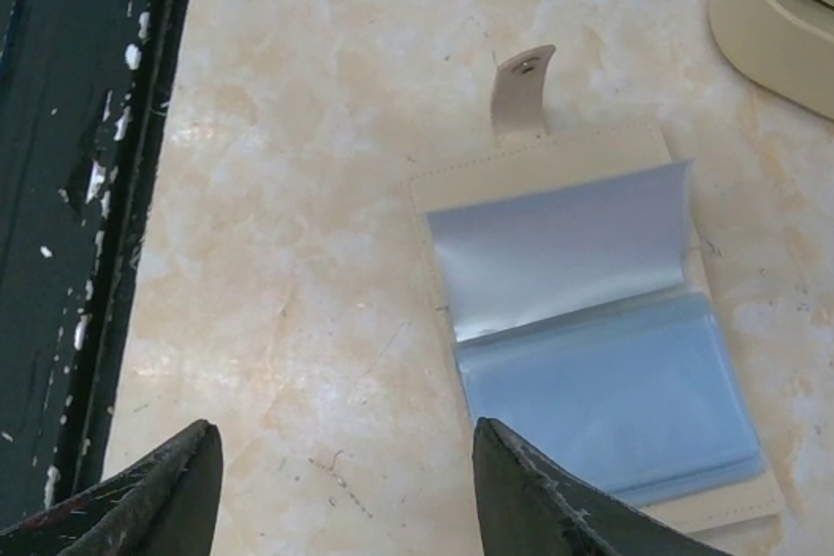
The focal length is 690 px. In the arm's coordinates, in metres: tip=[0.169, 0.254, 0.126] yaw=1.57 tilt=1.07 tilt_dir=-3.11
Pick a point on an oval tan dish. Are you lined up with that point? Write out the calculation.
Oval tan dish: pixel (799, 46)
Where the gripper would land if lowered straight down: (369, 457)
Error right in the image ~ 0.160 m
Error up in the image ~ 0.148 m
Image right, in the arm's axes = (cos(yaw), sin(yaw)) = (cos(1.57), sin(1.57)) = (0.001, 1.000)
Image up, in the arm's axes = (-sin(yaw), cos(yaw)) = (-1.000, 0.001)
Move = error right * image right + error up * image up = 0.160 * (0.001, 1.000) + 0.148 * (-1.000, 0.001) = (-0.148, 0.160) m
New position = tip + move = (0.169, 0.254) + (-0.148, 0.160) = (0.021, 0.414) m
Distance to move = sqrt((-0.148)**2 + 0.160**2) = 0.218 m
Lined up (within 0.02 m)? 0.218 >= 0.02, so no
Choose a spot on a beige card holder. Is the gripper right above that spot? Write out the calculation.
Beige card holder: pixel (534, 160)
Where the gripper would land if lowered straight down: (369, 457)
Error right in the image ~ 0.066 m
Error up in the image ~ 0.119 m
Image right, in the arm's axes = (cos(yaw), sin(yaw)) = (cos(1.57), sin(1.57)) = (0.001, 1.000)
Image up, in the arm's axes = (-sin(yaw), cos(yaw)) = (-1.000, 0.001)
Move = error right * image right + error up * image up = 0.066 * (0.001, 1.000) + 0.119 * (-1.000, 0.001) = (-0.119, 0.066) m
New position = tip + move = (0.169, 0.254) + (-0.119, 0.066) = (0.050, 0.320) m
Distance to move = sqrt((-0.119)**2 + 0.066**2) = 0.136 m
Lined up (within 0.02 m)? 0.136 >= 0.02, so no
